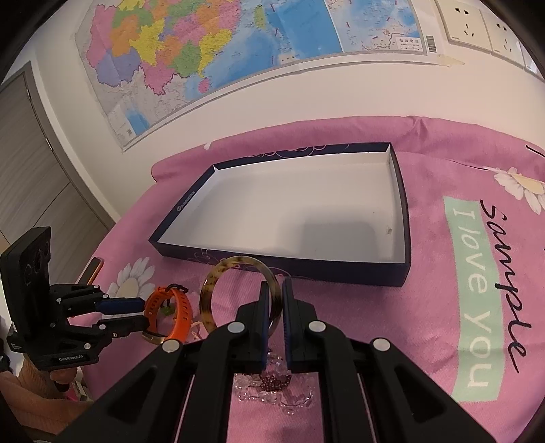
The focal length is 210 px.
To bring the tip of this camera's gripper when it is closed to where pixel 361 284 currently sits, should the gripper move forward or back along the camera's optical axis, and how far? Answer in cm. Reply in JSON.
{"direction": "forward", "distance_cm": 2.2}

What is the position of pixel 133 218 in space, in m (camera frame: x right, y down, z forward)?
(-0.338, -0.043, 0.419)

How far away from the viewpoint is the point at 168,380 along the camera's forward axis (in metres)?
0.05

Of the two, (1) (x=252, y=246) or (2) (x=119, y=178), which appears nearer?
(1) (x=252, y=246)

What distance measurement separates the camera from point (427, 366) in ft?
0.29

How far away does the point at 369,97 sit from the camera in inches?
10.02

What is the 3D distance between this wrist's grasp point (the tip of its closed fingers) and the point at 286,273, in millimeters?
47

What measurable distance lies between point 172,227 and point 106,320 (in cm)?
17.4

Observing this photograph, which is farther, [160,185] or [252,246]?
[160,185]

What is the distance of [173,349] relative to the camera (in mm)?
63

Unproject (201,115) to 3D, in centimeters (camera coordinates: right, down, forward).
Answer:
(-16.5, -27.5, 39.7)

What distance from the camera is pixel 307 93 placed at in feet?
0.96

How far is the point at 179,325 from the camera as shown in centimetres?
15.2

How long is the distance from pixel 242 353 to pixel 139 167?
826 millimetres

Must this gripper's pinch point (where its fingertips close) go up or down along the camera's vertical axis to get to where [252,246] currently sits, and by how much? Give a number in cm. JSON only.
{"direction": "up", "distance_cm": 2.6}

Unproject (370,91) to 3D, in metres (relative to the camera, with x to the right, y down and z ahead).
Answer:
(0.152, -0.228, 0.245)

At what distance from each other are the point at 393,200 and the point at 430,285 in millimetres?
104

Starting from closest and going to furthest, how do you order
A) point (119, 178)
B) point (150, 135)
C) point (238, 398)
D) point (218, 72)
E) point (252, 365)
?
point (252, 365), point (238, 398), point (218, 72), point (150, 135), point (119, 178)

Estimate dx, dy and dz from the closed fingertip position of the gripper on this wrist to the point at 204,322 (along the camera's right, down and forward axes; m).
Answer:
(-0.050, 0.024, 0.003)

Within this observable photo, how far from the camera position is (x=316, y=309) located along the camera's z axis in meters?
0.15

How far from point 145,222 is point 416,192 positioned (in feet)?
1.52

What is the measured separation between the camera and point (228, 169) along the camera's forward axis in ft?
1.15

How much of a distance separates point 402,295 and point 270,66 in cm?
37.6

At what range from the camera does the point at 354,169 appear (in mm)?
254

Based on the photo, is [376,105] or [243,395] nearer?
[243,395]

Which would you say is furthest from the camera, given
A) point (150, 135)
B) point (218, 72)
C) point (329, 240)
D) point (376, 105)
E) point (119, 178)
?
point (119, 178)

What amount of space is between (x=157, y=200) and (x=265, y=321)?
46.0 cm
